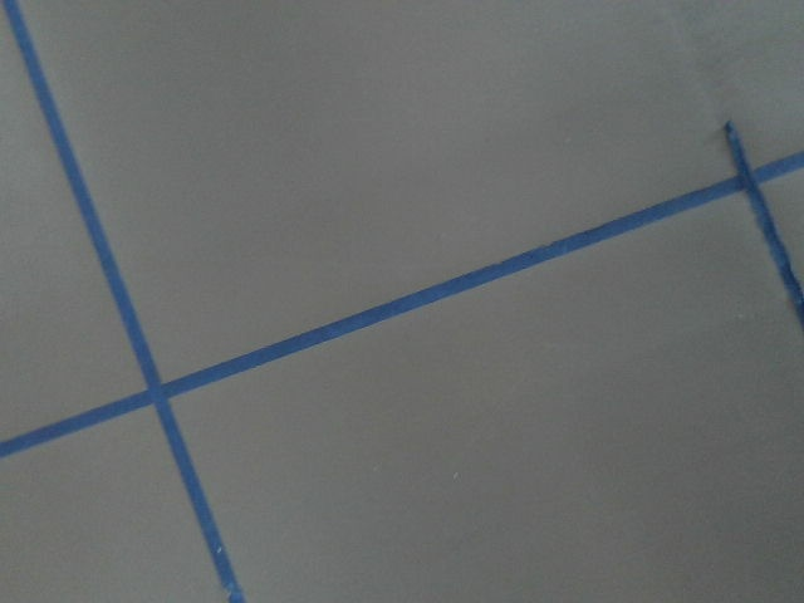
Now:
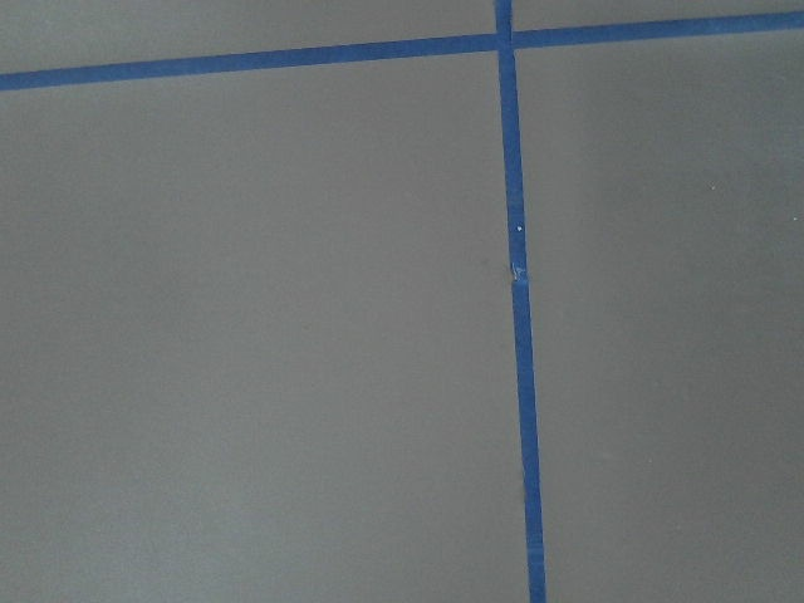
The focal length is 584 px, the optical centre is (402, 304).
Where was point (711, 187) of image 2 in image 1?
[372, 467]
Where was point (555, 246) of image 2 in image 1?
[254, 556]
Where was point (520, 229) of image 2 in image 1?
[218, 549]
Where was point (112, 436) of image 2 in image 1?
out of view
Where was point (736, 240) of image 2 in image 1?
[409, 507]
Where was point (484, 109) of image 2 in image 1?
[156, 455]
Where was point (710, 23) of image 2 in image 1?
[328, 326]
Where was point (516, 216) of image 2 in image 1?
[212, 539]
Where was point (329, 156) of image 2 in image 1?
[35, 531]
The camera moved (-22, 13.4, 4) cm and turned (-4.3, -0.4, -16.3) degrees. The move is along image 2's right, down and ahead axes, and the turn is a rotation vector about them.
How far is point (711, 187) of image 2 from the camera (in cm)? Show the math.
Match in image 1: (372, 467)
Lens distortion: small
With the camera's turn undone = (372, 467) rotated by (4.3, 0.4, 16.3) degrees = (339, 407)
Parallax in x = 339 - 711 = -372 px
Pixels from centre = 339 - 402 = -63 px
Depth = (focal length * move right - pixels from centre * move ahead) / parallax = (584 * (-22) - (-63) * 4) / (-372) = (-12848 - (-252)) / (-372) = -12596 / (-372) = 33.9 cm
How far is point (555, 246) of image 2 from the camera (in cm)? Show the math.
Match in image 1: (254, 556)
Lens distortion: small
With the camera's turn undone = (254, 556) rotated by (4.3, 0.4, 16.3) degrees = (205, 457)
Parallax in x = 205 - 555 = -350 px
Pixels from centre = 205 - 402 = -197 px
Depth = (focal length * move right - pixels from centre * move ahead) / parallax = (584 * (-22) - (-197) * 4) / (-350) = (-12848 - (-788)) / (-350) = -12060 / (-350) = 34.5 cm
